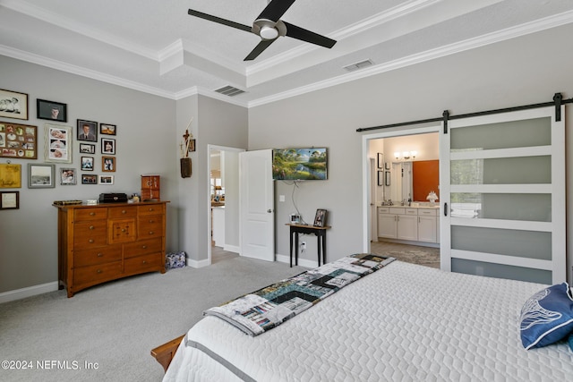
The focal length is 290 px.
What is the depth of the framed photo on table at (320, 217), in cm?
451.2
